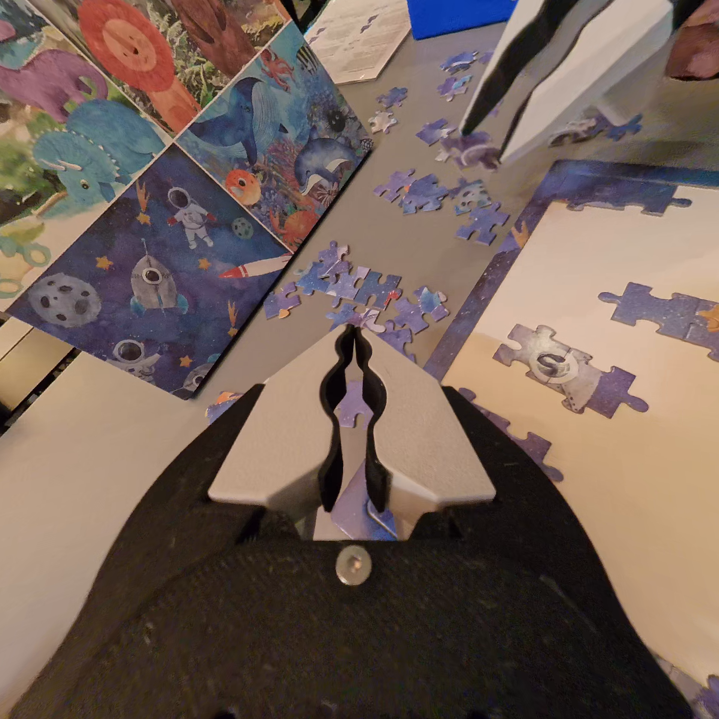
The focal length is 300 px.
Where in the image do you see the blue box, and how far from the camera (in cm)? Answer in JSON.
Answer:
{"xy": [455, 17], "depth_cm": 35.4}

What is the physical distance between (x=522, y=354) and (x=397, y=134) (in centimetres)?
27.1

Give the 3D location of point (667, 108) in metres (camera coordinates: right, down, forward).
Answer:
(0.227, -0.185, 0.222)

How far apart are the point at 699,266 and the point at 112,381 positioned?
17.03 inches

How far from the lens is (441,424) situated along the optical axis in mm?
82

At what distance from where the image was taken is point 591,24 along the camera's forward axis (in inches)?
4.79

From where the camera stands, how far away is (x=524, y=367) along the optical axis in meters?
0.173

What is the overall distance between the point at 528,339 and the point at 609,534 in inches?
3.97

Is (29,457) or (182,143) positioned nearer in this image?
(182,143)

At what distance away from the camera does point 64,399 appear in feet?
0.921

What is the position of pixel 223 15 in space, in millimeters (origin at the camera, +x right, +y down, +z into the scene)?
(-100, -252, 221)

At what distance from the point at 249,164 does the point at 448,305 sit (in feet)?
0.639

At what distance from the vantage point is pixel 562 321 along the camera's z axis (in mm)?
178

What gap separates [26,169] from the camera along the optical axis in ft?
0.565

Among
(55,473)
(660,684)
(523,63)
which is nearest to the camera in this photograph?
(660,684)

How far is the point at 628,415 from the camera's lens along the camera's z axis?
148 millimetres

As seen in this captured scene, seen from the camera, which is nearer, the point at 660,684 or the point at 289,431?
the point at 660,684

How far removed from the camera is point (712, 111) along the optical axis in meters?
0.210
